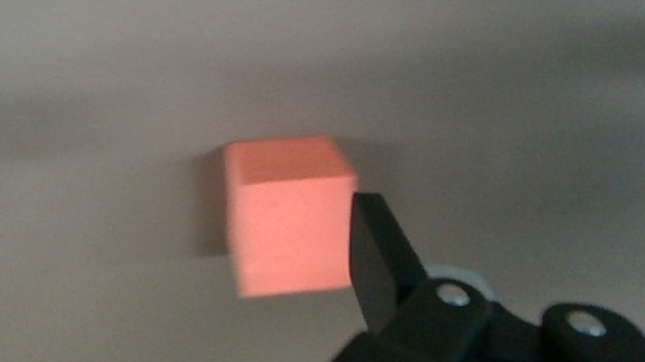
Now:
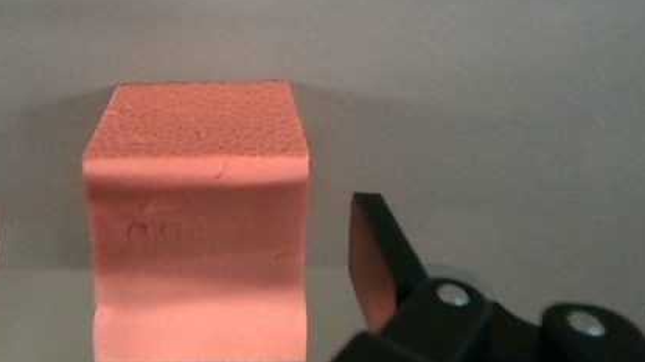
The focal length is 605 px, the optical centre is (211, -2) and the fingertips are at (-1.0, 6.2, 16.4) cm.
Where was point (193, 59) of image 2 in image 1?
[263, 119]
